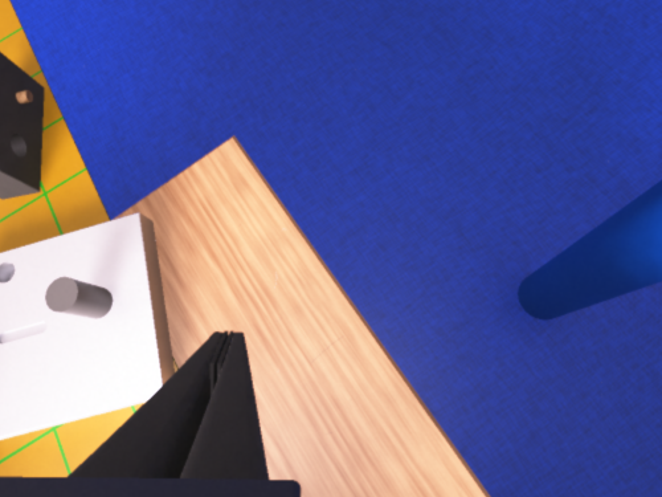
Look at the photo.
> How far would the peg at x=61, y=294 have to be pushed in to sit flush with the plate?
~3.4 centimetres
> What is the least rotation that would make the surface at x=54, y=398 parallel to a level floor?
~0 deg
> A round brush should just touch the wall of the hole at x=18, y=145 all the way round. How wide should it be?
~1.5 centimetres
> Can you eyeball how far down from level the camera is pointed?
~76 deg
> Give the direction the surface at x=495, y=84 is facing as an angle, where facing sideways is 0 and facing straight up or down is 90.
~90 deg
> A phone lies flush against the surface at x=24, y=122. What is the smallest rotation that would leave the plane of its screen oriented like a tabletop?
~90 deg
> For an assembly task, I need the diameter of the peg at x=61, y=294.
~1.7 centimetres
